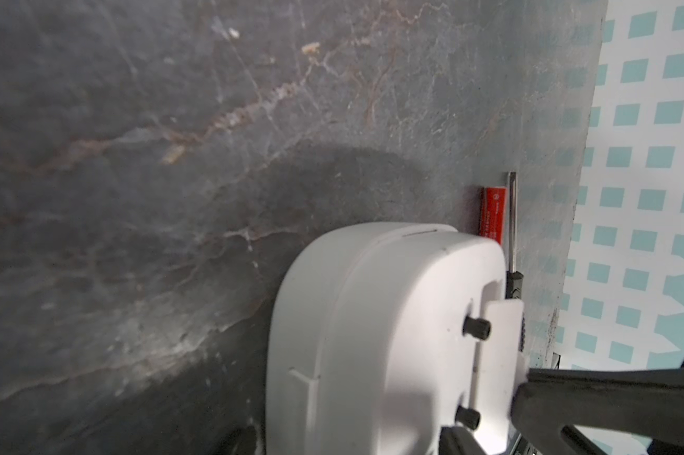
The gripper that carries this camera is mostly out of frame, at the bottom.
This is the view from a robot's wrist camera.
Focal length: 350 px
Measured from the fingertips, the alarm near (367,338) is 0.036m away.
